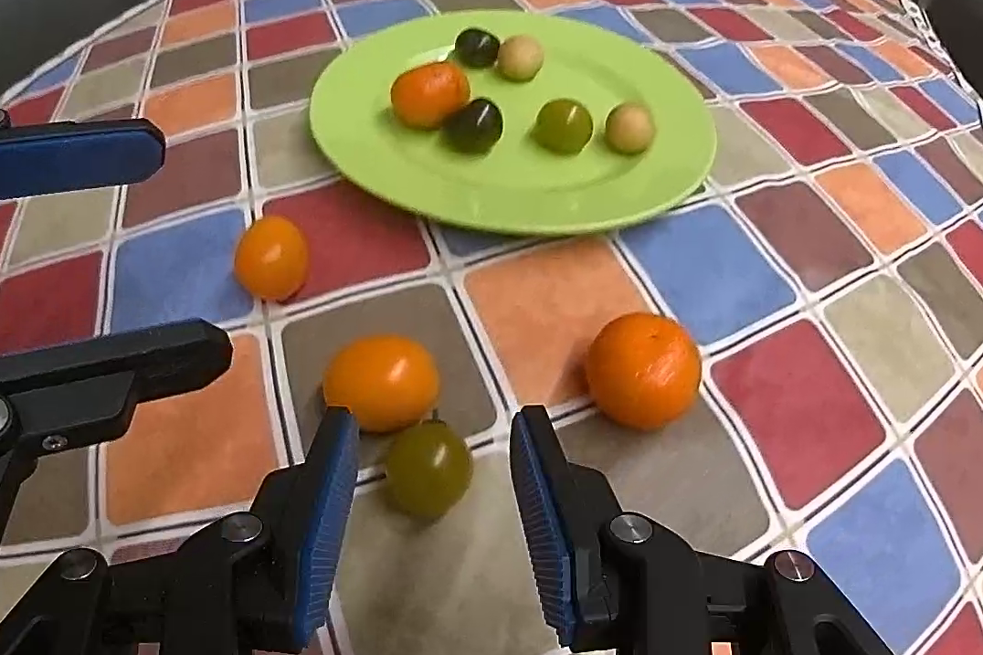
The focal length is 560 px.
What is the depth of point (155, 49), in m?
0.401
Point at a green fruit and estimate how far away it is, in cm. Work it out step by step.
Pixel: (428, 463)
Edge pixels: (394, 438), (457, 501)
Size in pixels = sqrt((457 - 394)^2 + (501 - 438)^2) = 89 px
Actual size: about 2.6 cm
Depth = focal length * actual size / size in pixels = 560 * 2.6 / 89 = 16.4 cm
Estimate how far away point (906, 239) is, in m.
0.244
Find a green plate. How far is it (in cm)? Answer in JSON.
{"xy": [519, 187], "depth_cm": 25.7}
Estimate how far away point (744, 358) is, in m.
0.200
